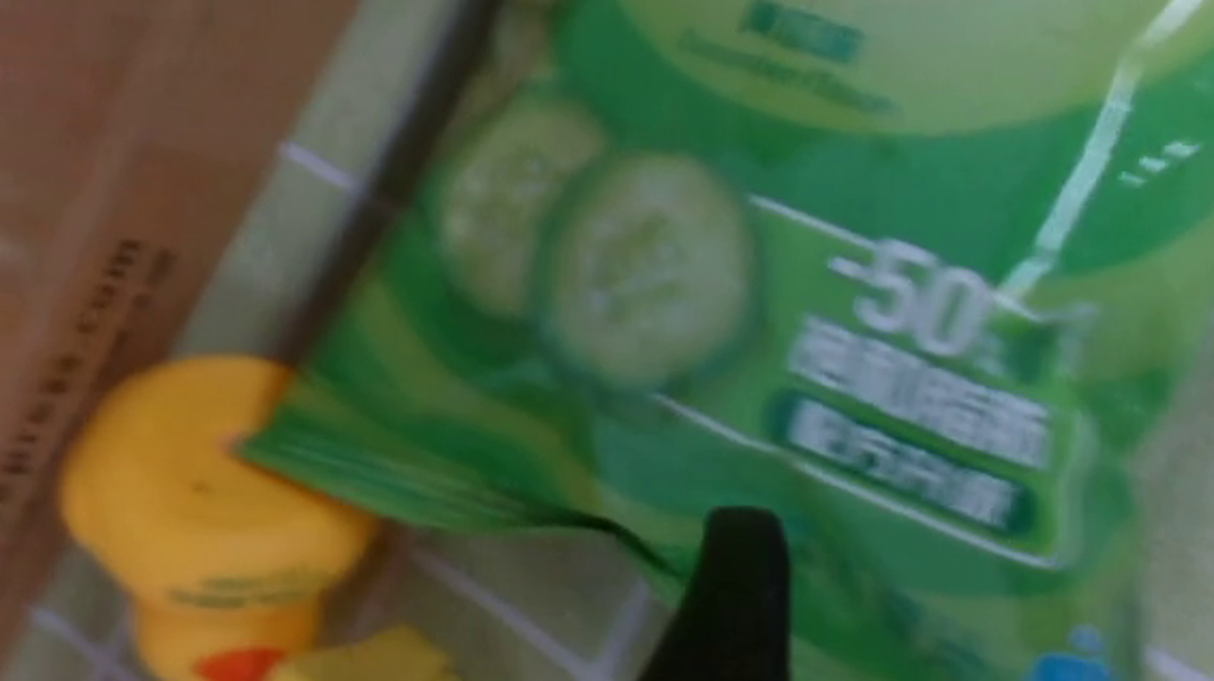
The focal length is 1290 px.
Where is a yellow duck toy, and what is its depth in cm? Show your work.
Position in the image: (193, 502)
Edges: (130, 377), (299, 652)
Size in pixels = √((299 − 130)² + (652 − 377)²) = 323 px
True size ≈ 5.2 cm
Distance = focal length × true size / size in pixels = 1290 × 5.2 / 323 = 20.8 cm
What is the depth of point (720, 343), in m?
0.173
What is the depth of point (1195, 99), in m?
0.160
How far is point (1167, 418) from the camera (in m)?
0.206
